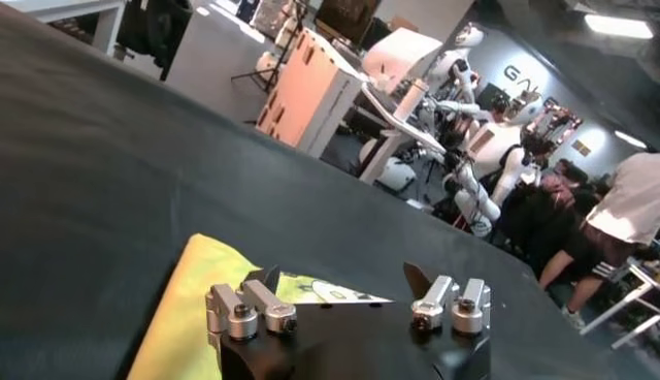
(1) What's farther from the viewpoint: the shirt at pixel column 191, row 311 or the surface at column 235, row 340? Format: JSON
Solution: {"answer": "shirt at pixel column 191, row 311"}
(2) What's farther from the viewpoint: the surface at column 268, row 19 or the surface at column 20, row 218? Format: JSON
Solution: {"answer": "surface at column 268, row 19"}
(3) What's farther from the viewpoint: the surface at column 463, row 53 or the surface at column 146, row 247? Format: JSON
Solution: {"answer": "surface at column 463, row 53"}
(4) What's farther from the viewpoint: the surface at column 79, row 246 or the surface at column 301, row 233? Format: JSON
Solution: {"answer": "surface at column 301, row 233"}
